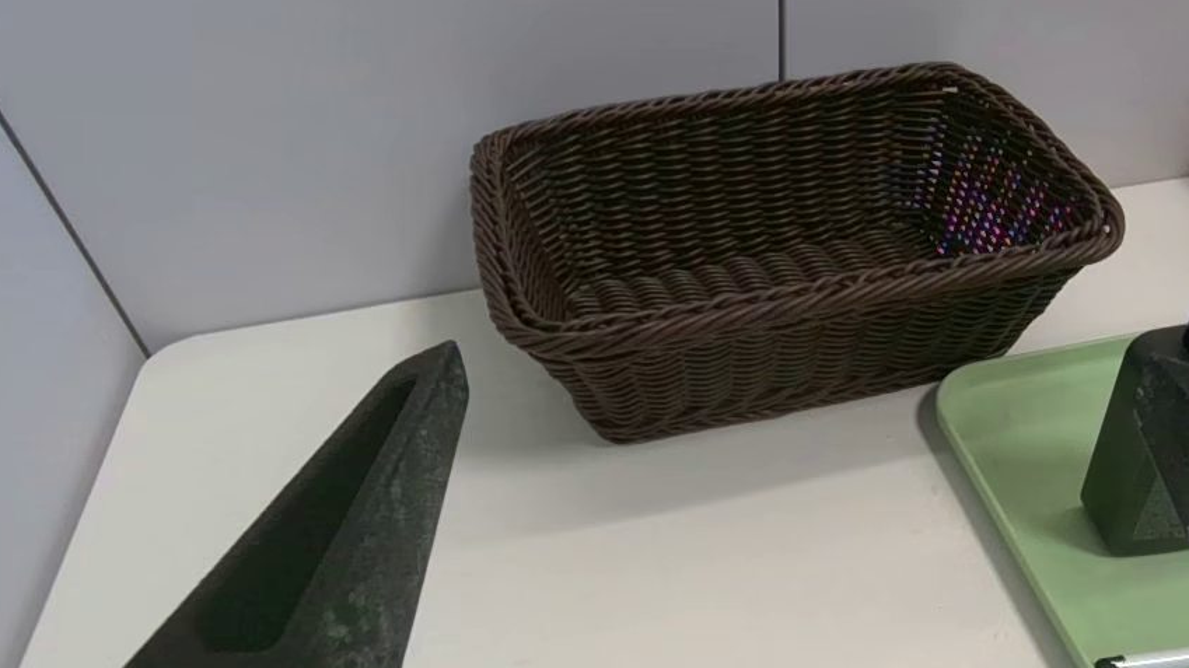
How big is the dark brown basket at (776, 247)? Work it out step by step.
Physical span ≈ 29.3 cm
Edges: (486, 298), (1101, 185)
Span in the image = √((1101 − 486)² + (298 − 185)²) = 625 px
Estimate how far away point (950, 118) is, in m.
0.531
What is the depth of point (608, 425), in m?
0.445
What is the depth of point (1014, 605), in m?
0.378
